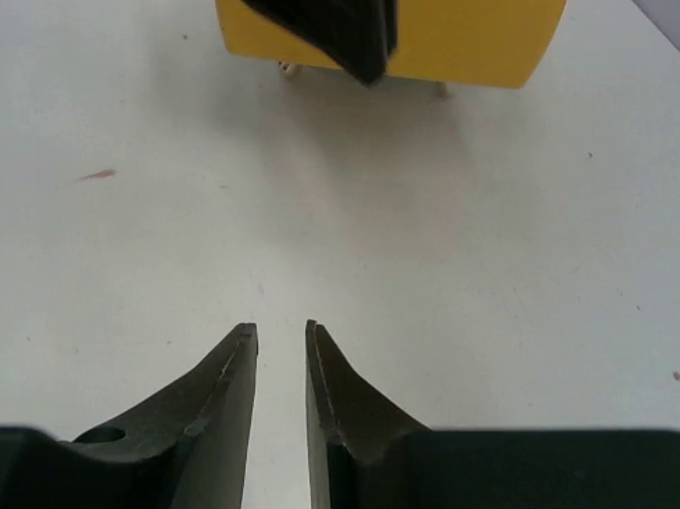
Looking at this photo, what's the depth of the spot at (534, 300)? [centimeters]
About 42.6 cm

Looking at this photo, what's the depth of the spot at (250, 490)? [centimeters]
About 33.6 cm

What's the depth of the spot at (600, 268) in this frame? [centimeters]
About 44.6 cm

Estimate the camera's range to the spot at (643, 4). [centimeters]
About 62.9 cm

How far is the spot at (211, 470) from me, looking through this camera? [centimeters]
About 8.0 cm

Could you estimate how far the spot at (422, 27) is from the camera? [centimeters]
About 36.5 cm

